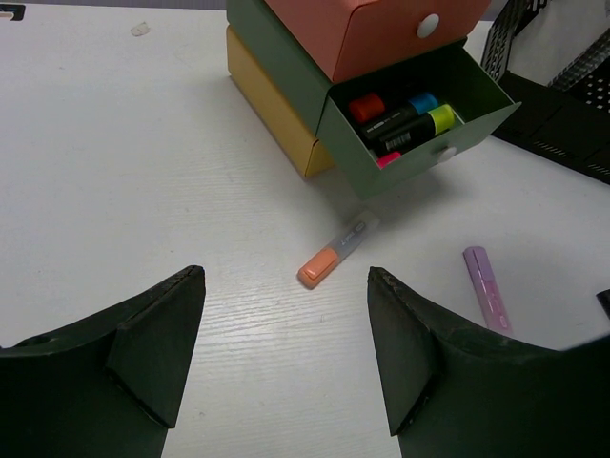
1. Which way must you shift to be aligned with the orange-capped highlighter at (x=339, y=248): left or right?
right
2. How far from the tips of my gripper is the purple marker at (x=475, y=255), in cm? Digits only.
35.1
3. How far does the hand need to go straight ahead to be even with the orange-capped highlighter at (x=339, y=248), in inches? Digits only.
6.5
